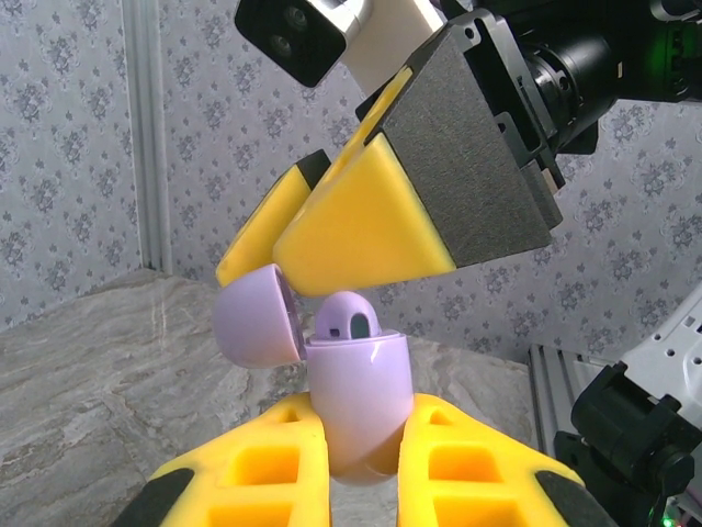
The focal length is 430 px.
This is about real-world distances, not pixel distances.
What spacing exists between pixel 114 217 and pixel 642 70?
817mm

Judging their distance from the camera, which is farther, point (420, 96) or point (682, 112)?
point (682, 112)

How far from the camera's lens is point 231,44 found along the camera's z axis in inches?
28.48

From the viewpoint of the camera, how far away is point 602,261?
63.8 cm

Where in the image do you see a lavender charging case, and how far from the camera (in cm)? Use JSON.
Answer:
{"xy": [359, 399], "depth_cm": 7.7}

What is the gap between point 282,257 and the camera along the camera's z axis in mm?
95

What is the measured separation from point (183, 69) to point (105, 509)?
0.686m

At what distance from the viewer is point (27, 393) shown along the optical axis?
0.486 m

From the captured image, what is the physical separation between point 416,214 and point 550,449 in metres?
0.506

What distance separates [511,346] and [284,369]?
1.275ft

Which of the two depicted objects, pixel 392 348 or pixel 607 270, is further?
pixel 607 270

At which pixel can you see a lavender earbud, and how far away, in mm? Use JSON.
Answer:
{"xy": [349, 316], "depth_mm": 84}

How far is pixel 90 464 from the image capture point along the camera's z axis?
1.343 ft

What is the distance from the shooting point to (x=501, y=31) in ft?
0.368

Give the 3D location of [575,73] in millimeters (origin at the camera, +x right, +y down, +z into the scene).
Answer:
(93, -78, 175)

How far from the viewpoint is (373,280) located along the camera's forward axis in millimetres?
93

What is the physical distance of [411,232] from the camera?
90 millimetres

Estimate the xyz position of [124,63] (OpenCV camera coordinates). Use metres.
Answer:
(-0.385, -0.344, 0.731)

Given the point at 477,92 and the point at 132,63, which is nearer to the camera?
the point at 477,92
